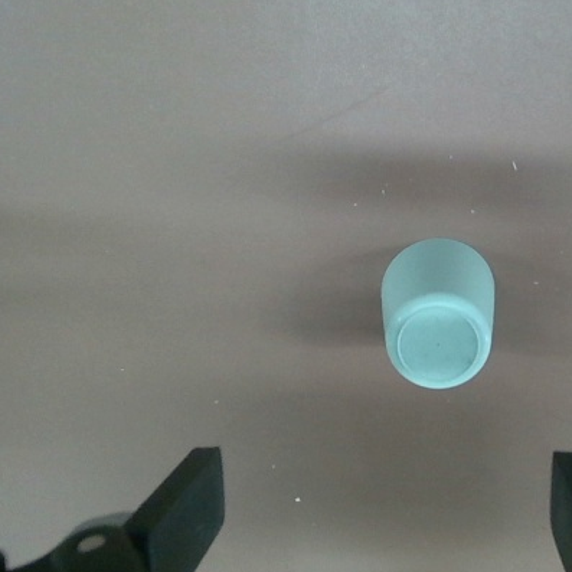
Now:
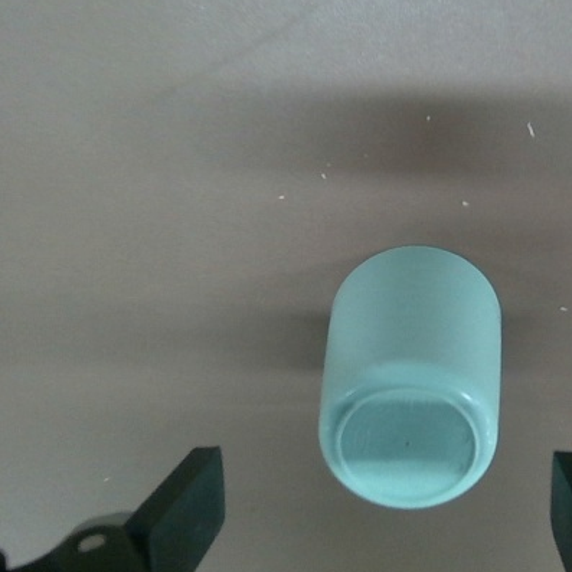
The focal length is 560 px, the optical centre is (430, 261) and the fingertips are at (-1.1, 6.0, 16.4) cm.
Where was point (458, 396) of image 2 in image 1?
[469, 315]
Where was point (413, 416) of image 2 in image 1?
[442, 327]
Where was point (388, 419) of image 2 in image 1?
[427, 330]
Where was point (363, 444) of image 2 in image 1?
[412, 344]
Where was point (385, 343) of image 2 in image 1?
[424, 286]
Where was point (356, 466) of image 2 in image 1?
[407, 359]
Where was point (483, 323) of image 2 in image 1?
[483, 283]
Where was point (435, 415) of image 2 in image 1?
[455, 327]
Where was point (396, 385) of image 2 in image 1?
[432, 307]
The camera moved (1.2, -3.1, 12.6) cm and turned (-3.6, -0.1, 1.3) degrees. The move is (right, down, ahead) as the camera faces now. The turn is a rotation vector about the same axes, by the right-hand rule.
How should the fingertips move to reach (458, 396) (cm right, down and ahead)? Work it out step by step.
Match in image 1: (469, 315)
Lens distortion: small
Without the rotation = (469, 315) rotated by (3.6, 0.1, -1.3) degrees = (471, 279)
Shift in y = 279 - 396 = -117 px
Pixels from centre = 279 - 261 = 18 px
Depth = (focal length × move down - pixels from centre × move ahead) / shift = (560 × (-3.1) - 18 × 12.6) / (-117) = (-1736 - 226.8) / (-117) = -1962.8 / (-117) = 16.8 cm
Right of the camera = (x - centre x) × depth / focal length = (458 - 430) × 16.8 / 560 = 0.8 cm
Down from the camera = (y - centre y) × depth / focal length = (396 - 261) × 16.8 / 560 = 4.0 cm
Offset = (right, down, depth) - fingertips = (0.8, 4.0, 16.8) - (-1.1, 6.0, 16.4) = (1.9, -2.0, 0.4) cm
Between the fingers? no
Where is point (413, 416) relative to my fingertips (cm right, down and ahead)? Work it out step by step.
Match in image 1: (442, 327)
Lens distortion: small
Without the rotation = (442, 327) rotated by (3.6, 0.1, -1.3) degrees = (444, 291)
Shift in y = 291 - 416 = -125 px
Pixels from centre = 291 - 261 = 30 px
Depth = (focal length × move down - pixels from centre × move ahead) / shift = (560 × (-3.1) - 30 × 12.6) / (-125) = (-1736 - 378) / (-125) = -2114 / (-125) = 16.9 cm
Right of the camera = (x - centre x) × depth / focal length = (413 - 430) × 16.9 / 560 = -0.5 cm
Down from the camera = (y - centre y) × depth / focal length = (416 - 261) × 16.9 / 560 = 4.7 cm
Offset = (right, down, depth) - fingertips = (-0.5, 4.7, 16.9) - (-1.1, 6.0, 16.4) = (0.6, -1.3, 0.5) cm
Between the fingers? maybe
